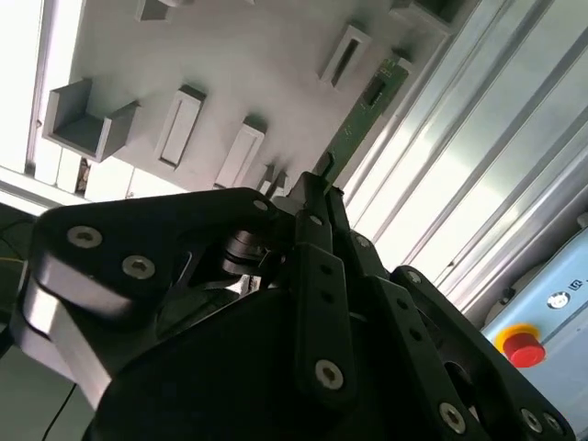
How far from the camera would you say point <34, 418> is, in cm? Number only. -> 128.0
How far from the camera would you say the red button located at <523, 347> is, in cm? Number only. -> 29.7
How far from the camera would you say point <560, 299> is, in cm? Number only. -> 29.2
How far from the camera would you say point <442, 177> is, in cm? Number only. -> 28.6
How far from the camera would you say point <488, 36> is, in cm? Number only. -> 23.5
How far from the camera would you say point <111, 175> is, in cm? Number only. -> 29.0
